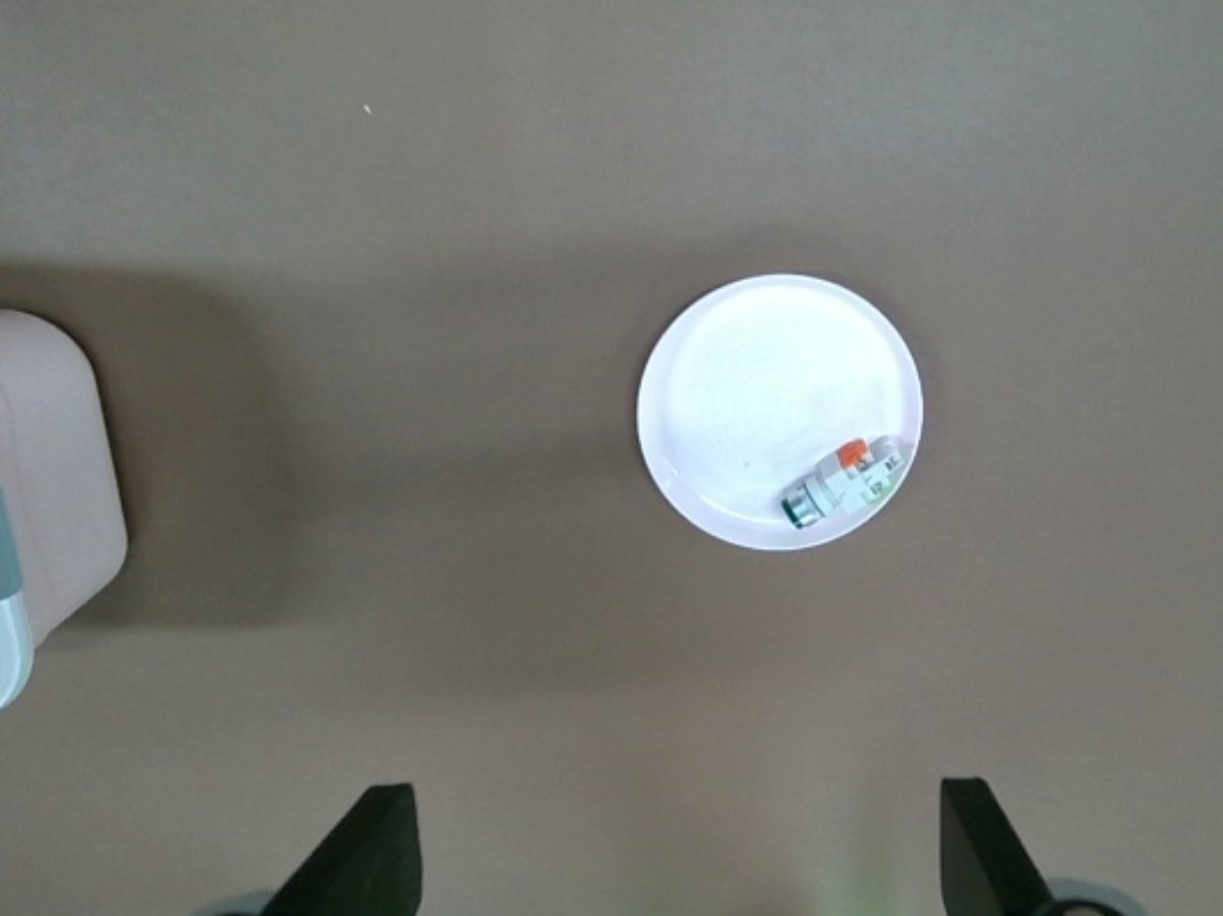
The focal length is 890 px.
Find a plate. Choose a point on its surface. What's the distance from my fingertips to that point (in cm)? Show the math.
Where the fingertips would meet: at (679, 797), depth ≈ 16.4 cm
Plate: at (745, 404), depth ≈ 58.5 cm
Ahead = object depth - fingertip depth = 58.5 - 16.4 = 42.1 cm
Right of the fingertips ≈ 1.6 cm
Down from the fingertips ≈ -10.7 cm
Distance = √(ahead² + right² + down²) = √(42.1² + 1.6² + (-10.7)²) = 43.5 cm
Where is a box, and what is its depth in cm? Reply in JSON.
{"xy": [46, 475], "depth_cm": 50.9}
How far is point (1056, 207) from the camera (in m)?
0.551
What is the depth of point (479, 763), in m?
0.680
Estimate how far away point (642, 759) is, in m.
0.680
